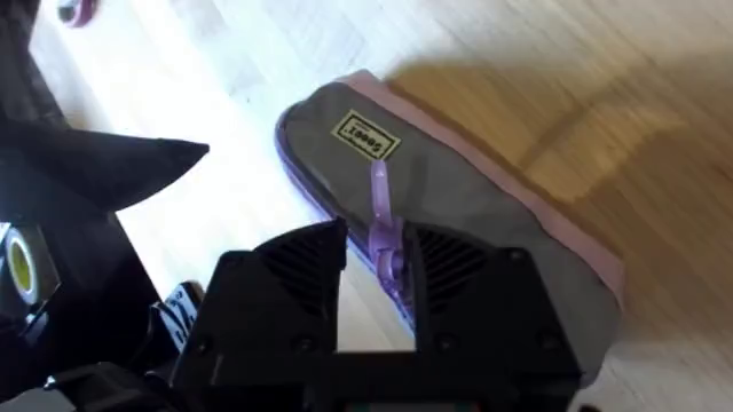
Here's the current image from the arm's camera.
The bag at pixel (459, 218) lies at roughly 22.3 centimetres from the camera.
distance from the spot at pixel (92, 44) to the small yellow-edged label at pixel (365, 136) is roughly 45.6 centimetres
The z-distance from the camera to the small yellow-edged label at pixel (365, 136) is 24.7 centimetres.
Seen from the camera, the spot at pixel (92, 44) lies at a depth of 51.1 centimetres.
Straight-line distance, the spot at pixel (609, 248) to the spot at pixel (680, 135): 6.8 centimetres.
